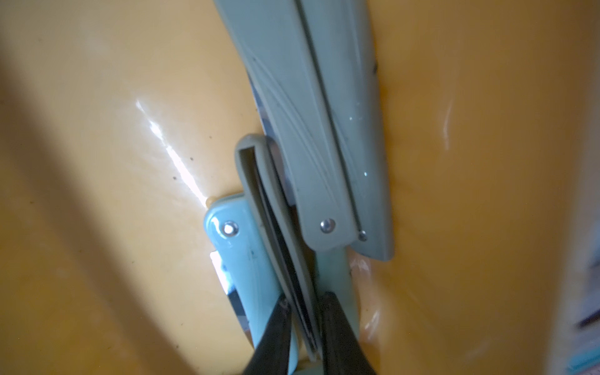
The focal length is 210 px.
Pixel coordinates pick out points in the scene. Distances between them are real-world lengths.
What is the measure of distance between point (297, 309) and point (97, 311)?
9.2 cm

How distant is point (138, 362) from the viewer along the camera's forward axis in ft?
0.35

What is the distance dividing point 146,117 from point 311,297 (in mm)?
91

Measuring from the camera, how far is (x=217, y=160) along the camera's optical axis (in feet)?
0.28

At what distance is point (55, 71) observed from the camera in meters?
0.07

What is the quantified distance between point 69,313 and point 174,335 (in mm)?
43

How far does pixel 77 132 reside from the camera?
7.6cm

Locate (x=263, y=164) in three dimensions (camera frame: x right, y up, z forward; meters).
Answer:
(-0.013, 0.007, 0.072)

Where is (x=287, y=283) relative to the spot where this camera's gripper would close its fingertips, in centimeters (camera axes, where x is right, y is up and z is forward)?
(-0.6, 1.4, -0.9)

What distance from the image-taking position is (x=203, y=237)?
9.3 cm

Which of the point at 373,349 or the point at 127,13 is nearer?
the point at 127,13

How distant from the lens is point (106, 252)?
9.0 cm

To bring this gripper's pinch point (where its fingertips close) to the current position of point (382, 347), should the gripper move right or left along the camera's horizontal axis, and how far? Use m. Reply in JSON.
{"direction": "right", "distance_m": 0.043}

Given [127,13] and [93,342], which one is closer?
[127,13]

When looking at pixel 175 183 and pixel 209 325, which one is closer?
pixel 175 183

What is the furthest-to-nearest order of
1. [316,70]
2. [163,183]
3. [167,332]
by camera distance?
[167,332], [163,183], [316,70]

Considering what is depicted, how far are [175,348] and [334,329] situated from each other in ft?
0.30

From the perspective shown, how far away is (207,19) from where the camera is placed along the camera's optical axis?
7.1 centimetres

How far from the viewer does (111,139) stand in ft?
0.26

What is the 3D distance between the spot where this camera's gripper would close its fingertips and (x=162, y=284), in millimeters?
65

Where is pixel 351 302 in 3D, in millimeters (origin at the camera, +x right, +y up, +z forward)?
(23, -50, 97)

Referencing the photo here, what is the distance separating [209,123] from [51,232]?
76 millimetres

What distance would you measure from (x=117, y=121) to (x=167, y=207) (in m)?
0.03

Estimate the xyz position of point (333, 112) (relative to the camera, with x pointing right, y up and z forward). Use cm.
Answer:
(1.0, 2.2, 6.6)

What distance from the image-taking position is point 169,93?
0.08 m

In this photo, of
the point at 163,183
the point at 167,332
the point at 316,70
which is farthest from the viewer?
the point at 167,332

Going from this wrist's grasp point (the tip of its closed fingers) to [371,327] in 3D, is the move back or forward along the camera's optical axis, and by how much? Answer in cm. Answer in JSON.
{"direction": "forward", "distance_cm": 2.0}
